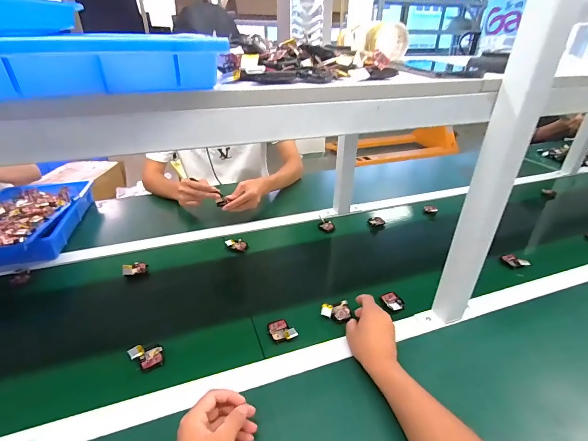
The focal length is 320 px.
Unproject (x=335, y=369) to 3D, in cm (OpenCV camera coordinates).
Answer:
(6.2, 22.5, 48.8)

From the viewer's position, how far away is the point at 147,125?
313 millimetres

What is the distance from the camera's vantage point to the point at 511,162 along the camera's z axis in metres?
0.442

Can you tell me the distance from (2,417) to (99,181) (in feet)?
6.286

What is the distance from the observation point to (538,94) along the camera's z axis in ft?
1.295

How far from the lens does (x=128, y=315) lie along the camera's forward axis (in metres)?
0.686

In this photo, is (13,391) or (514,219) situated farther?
(514,219)

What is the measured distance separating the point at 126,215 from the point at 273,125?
85.6 cm

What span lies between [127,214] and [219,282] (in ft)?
1.449

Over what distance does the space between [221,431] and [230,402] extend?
0.130 ft

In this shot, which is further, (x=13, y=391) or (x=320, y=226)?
(x=320, y=226)

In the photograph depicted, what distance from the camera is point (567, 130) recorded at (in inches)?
55.23

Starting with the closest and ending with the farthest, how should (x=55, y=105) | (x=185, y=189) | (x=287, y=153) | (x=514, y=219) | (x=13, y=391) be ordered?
(x=55, y=105) → (x=13, y=391) → (x=185, y=189) → (x=287, y=153) → (x=514, y=219)

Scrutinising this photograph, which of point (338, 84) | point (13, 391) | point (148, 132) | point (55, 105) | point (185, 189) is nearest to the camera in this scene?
point (55, 105)

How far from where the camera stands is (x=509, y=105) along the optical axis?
1.366ft

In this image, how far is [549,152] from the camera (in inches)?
50.29

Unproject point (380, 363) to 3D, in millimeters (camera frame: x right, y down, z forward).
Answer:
(126, 208, 469)

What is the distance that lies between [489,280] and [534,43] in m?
0.599

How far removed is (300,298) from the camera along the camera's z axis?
0.874 meters

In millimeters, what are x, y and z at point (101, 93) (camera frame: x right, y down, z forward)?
(-166, -110, 280)

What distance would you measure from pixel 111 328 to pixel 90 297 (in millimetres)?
75

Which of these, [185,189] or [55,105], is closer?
[55,105]

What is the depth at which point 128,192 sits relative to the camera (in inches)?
63.51
